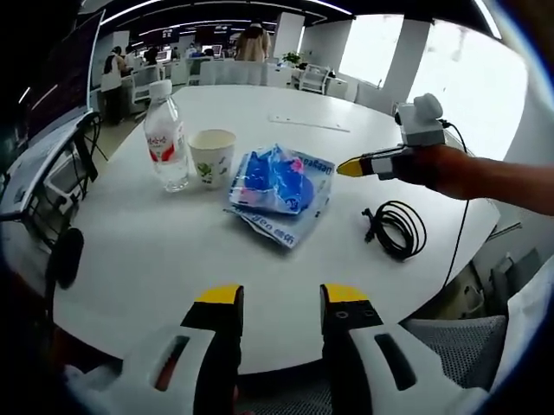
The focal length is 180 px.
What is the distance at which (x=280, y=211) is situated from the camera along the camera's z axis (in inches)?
9.76

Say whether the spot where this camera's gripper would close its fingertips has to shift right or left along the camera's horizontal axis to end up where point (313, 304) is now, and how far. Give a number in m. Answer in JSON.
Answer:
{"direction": "right", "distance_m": 0.039}

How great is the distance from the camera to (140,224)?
210 mm

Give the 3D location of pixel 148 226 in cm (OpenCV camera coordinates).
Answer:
(-19.3, 2.8, 21.2)

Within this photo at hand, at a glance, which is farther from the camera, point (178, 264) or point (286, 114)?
point (286, 114)

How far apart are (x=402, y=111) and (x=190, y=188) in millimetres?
344

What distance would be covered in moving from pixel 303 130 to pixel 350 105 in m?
0.744

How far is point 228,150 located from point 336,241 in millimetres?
202

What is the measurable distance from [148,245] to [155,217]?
1.89 inches

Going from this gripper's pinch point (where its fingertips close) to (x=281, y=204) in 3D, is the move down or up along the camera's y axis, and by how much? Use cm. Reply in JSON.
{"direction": "up", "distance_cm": 5.4}

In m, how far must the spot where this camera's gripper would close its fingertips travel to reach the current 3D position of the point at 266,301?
0.082

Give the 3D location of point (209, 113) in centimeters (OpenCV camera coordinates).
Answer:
(-23.9, -30.3, 50.7)

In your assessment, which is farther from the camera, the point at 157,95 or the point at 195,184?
the point at 195,184

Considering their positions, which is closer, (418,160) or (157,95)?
(157,95)

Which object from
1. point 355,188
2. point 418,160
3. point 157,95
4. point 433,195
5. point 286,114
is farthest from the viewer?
point 286,114

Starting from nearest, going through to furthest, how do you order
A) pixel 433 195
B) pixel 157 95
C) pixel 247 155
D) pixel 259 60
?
1. pixel 157 95
2. pixel 247 155
3. pixel 433 195
4. pixel 259 60

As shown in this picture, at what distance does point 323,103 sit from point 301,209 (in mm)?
795

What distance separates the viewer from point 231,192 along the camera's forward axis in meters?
0.256

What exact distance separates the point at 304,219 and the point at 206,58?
3001 mm

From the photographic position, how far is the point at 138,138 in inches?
14.25

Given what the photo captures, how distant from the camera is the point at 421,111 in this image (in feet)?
0.535

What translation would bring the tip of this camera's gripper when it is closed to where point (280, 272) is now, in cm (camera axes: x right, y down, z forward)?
(0.0, 2.9, 8.6)

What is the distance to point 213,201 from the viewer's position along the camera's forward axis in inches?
10.51

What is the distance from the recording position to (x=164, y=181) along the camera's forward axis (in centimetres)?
24.3

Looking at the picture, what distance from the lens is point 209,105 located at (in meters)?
0.560

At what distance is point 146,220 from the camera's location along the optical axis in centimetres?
21.8

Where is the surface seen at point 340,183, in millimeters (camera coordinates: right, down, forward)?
(117, -46, 354)
